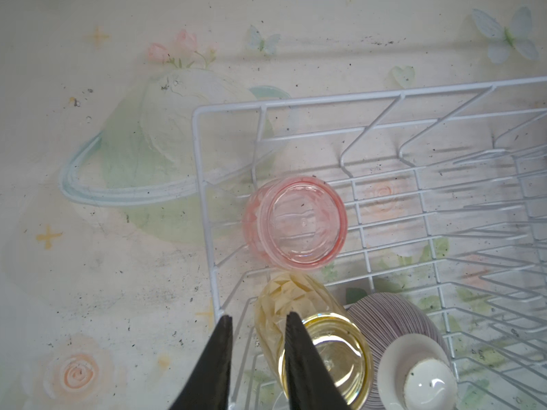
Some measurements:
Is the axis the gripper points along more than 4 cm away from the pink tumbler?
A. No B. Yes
A. No

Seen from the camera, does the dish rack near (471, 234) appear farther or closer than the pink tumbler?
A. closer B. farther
B. farther

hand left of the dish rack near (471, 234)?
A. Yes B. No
A. Yes

